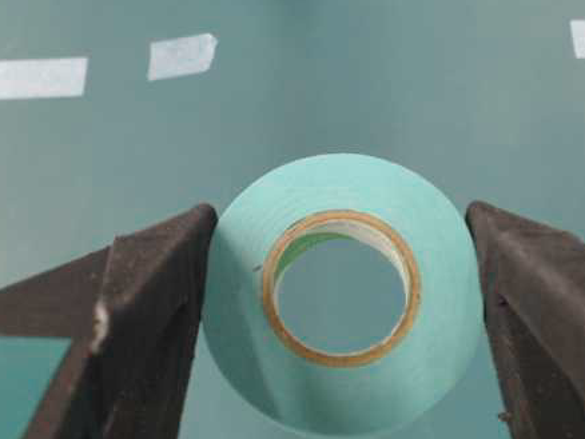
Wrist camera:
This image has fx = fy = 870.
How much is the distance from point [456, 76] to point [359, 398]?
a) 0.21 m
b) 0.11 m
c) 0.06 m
a)
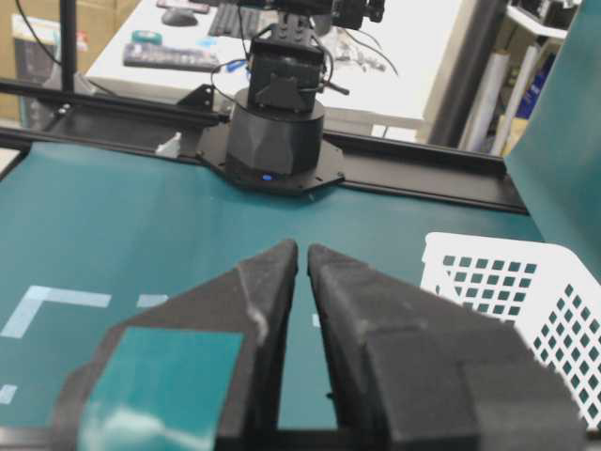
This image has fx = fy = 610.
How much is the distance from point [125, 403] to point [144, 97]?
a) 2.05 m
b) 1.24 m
b)
